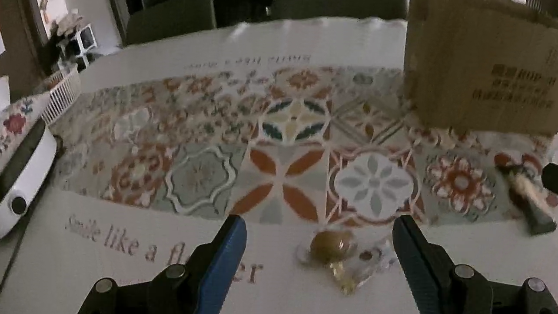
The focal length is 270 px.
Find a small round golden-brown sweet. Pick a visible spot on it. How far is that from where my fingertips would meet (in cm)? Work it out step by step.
Where the fingertips would meet: at (318, 220), depth ~ 13.1 cm
Small round golden-brown sweet: at (330, 246), depth ~ 18.7 cm
Ahead = object depth - fingertip depth = 18.7 - 13.1 = 5.6 cm
Right of the fingertips ~ 0.9 cm
Down from the fingertips ~ 3.5 cm
Total distance = sqrt(ahead**2 + right**2 + down**2) = sqrt(5.6**2 + 0.9**2 + 3.5**2) = 6.7 cm
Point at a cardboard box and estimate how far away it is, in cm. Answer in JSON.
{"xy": [485, 63], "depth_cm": 22.6}
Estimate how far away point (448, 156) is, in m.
0.26
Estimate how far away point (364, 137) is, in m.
0.29
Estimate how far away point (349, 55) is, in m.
0.45
